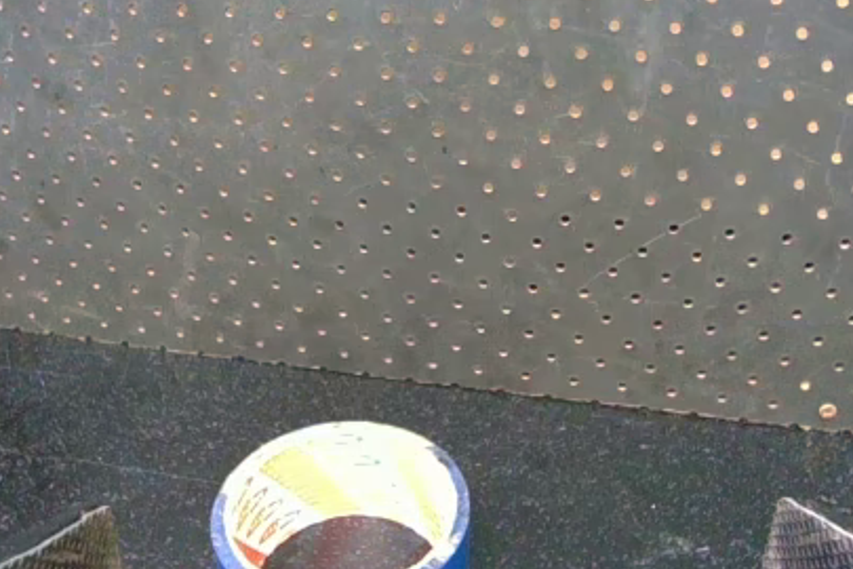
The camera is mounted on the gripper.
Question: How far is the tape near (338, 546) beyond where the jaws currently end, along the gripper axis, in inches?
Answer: 5.3 inches

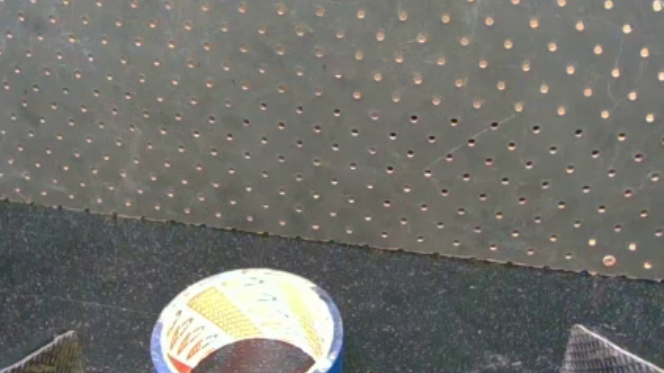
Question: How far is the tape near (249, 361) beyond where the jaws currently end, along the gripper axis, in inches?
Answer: 5.4 inches

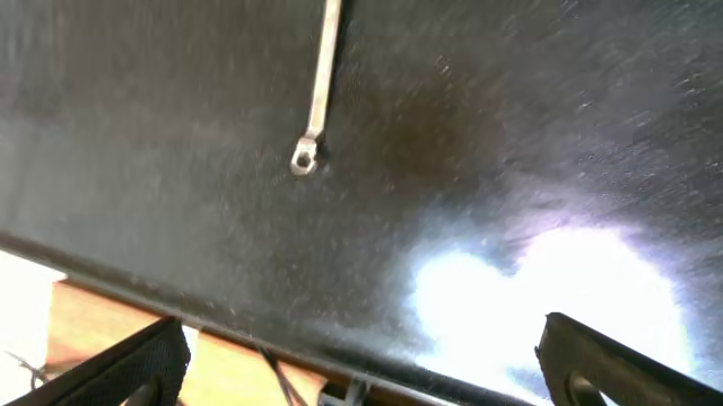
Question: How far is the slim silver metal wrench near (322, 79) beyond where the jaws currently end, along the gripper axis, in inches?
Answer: 8.6 inches

